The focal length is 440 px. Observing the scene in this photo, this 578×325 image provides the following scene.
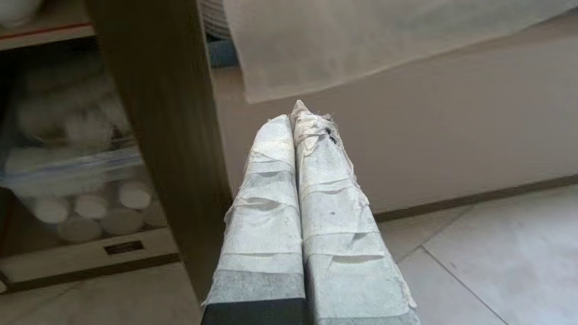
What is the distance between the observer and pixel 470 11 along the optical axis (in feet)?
2.103

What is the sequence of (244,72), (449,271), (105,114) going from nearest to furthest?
(244,72) < (105,114) < (449,271)

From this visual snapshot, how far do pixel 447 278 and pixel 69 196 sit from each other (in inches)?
29.10

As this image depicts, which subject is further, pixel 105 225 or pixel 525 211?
pixel 525 211

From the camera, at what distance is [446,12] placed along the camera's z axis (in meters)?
0.633

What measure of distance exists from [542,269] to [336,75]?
60.9cm

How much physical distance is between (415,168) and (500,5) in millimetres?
325

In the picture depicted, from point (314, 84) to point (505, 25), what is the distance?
30.3 centimetres

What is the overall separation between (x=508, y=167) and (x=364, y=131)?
384 mm

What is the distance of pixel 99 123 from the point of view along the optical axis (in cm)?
76.9

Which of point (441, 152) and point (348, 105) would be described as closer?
point (348, 105)

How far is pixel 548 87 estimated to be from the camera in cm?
76.3

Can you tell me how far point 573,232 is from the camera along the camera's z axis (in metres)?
0.961

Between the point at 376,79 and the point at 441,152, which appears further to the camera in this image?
the point at 441,152

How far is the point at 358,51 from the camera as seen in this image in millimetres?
634

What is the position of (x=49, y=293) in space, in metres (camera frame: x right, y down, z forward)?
(-0.493, 0.270, 0.869)

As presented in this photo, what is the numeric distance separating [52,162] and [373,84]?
52.7 centimetres

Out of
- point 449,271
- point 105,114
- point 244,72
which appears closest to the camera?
point 244,72

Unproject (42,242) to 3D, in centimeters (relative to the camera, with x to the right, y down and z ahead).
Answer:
(-49.2, 16.0, 84.4)

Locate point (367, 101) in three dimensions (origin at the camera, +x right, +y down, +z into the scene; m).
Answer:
(0.121, -0.096, 0.689)

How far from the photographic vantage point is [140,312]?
0.842 m

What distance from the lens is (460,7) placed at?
63.2 cm

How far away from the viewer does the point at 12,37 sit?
577 mm
